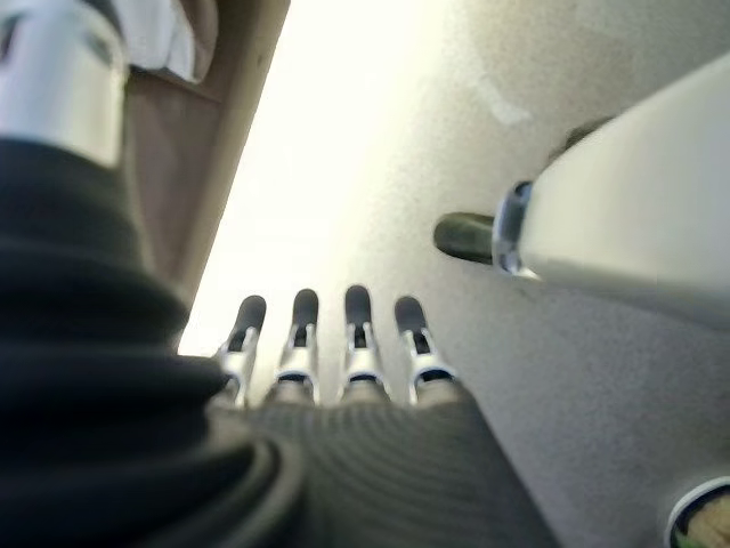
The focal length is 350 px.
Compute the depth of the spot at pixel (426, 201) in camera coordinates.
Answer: The camera is 46.4 centimetres from the spot at pixel (426, 201).
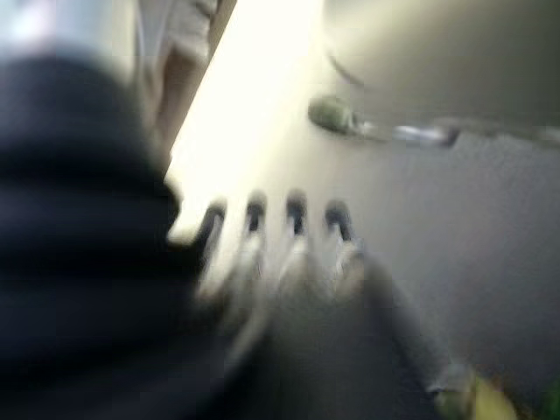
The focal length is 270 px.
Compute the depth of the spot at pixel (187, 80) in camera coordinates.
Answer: The camera is 41.0 centimetres from the spot at pixel (187, 80).
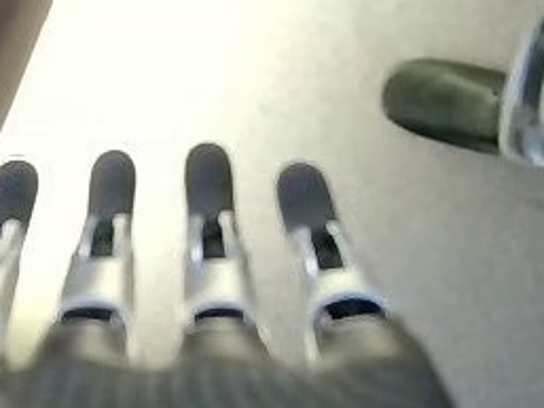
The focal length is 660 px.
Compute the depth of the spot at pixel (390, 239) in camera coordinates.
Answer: The camera is 54.5 centimetres from the spot at pixel (390, 239).
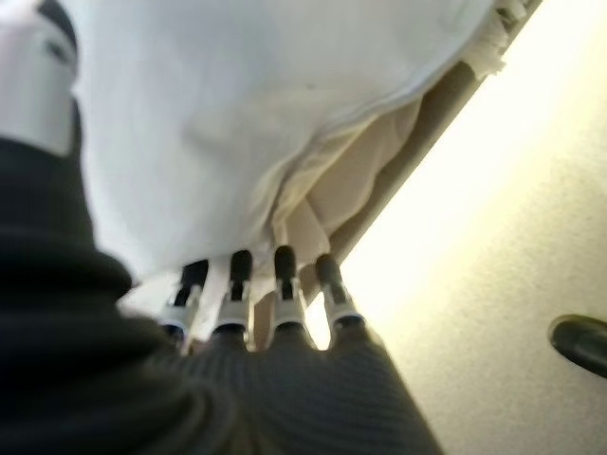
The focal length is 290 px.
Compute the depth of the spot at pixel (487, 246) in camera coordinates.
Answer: The camera is 41.5 centimetres from the spot at pixel (487, 246).
